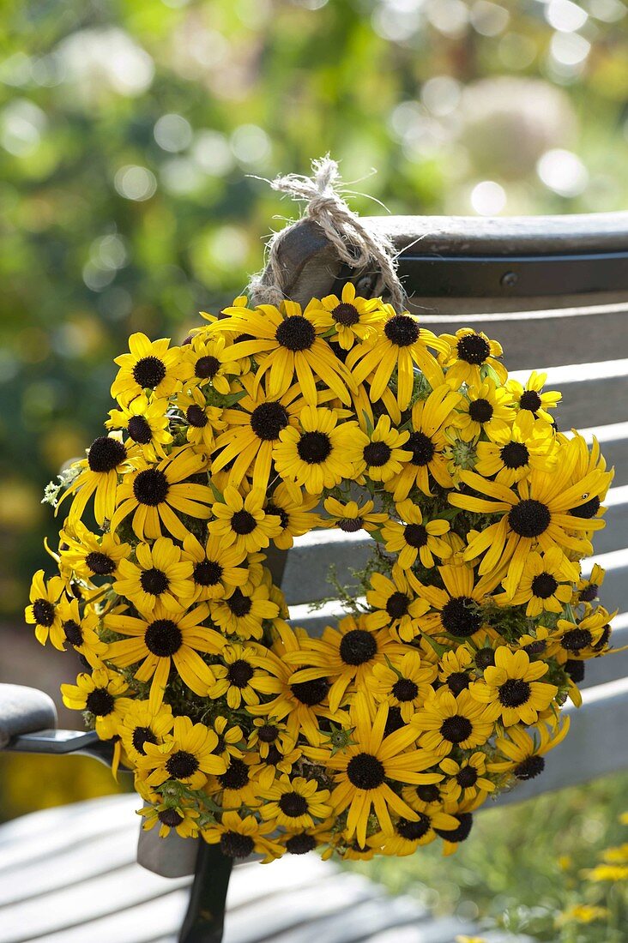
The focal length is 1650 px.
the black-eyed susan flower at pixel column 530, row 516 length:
9.3 centimeters
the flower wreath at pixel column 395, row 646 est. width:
34.6 centimeters
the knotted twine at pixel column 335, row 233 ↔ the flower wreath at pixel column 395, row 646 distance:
25.8 centimeters
